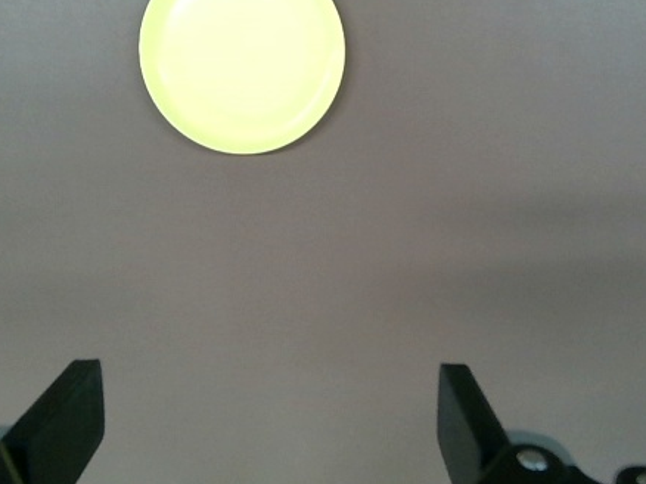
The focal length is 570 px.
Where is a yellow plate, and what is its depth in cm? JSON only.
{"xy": [244, 47], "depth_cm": 52.0}
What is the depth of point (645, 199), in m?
0.55
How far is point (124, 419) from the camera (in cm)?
59.2
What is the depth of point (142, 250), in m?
0.56
